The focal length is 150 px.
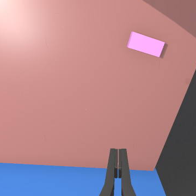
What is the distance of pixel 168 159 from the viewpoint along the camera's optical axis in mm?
1620

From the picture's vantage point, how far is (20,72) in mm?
368

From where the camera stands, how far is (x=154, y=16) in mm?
303

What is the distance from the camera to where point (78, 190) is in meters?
0.42

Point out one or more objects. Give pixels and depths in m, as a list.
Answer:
- block [145,44]: 0.310 m

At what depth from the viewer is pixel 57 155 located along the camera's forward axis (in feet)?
1.55

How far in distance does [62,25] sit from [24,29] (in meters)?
0.08

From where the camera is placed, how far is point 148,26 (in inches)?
12.25

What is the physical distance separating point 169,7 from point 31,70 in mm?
334

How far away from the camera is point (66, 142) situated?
451 mm

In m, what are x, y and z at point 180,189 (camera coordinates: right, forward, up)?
(1.126, 1.845, -1.239)

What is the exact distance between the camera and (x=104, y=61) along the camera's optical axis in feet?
1.14

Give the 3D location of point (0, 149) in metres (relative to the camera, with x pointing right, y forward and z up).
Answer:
(-0.267, 0.465, -0.145)
